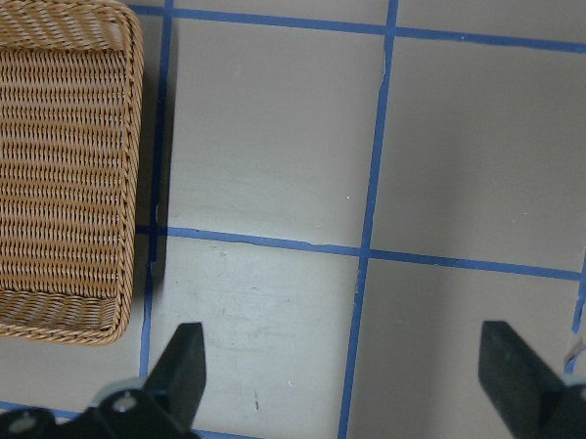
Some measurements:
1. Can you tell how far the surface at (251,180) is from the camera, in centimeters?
50.5 cm
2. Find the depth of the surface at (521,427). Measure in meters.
0.111 m
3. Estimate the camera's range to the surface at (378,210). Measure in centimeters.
49.5 cm
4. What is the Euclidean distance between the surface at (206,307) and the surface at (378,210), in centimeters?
22.2 cm
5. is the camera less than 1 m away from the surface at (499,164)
Yes
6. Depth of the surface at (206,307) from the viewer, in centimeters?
52.4 cm
